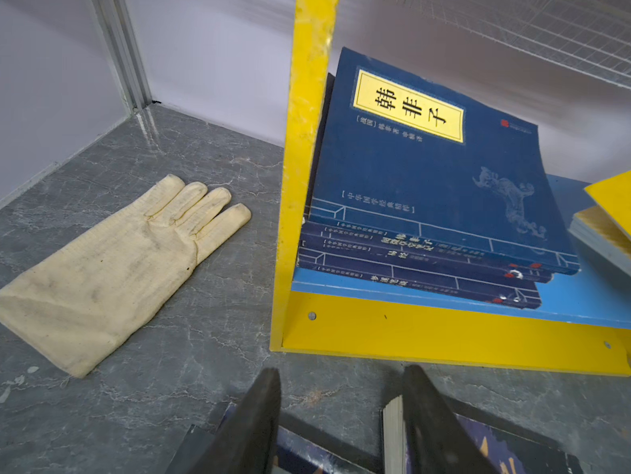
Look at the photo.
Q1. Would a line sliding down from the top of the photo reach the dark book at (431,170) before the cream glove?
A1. yes

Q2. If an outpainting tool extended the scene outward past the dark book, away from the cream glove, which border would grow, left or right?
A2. right

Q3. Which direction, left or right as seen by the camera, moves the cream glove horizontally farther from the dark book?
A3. left

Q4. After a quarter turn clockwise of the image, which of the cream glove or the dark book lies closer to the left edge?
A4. the cream glove

